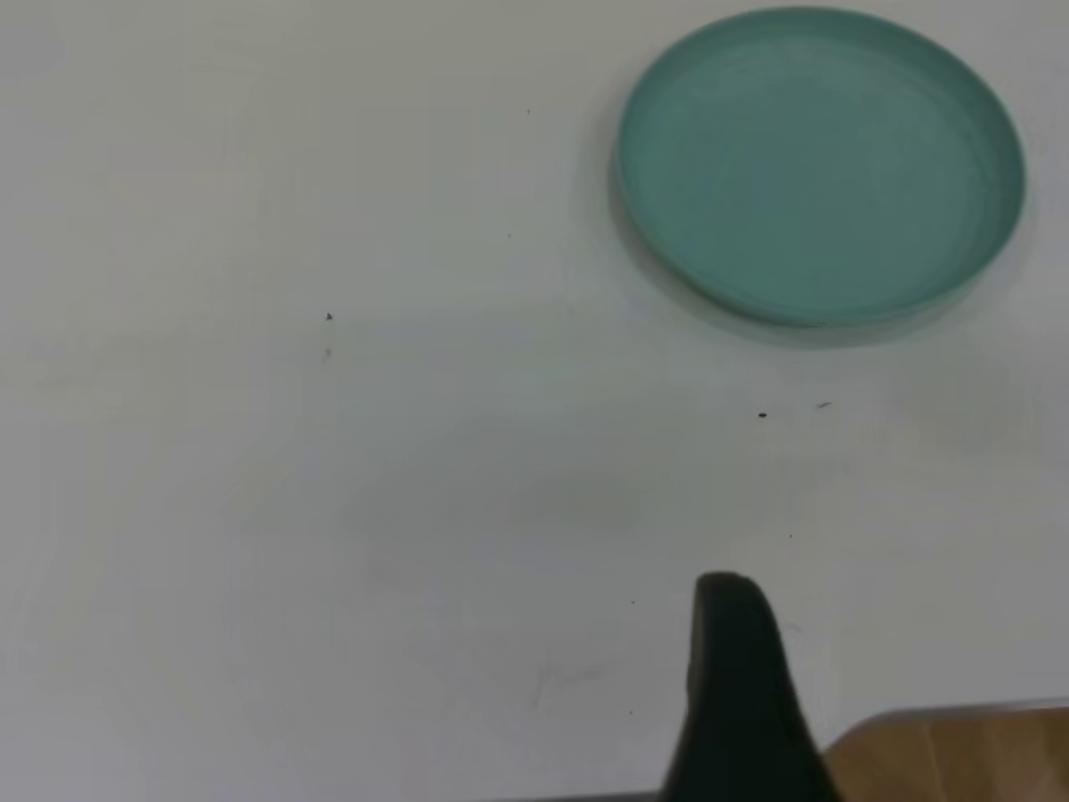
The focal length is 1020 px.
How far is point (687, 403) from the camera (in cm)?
47.2
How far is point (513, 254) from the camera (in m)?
0.510
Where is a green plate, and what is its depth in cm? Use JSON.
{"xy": [819, 164], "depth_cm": 52.6}
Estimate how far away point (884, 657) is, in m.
0.421
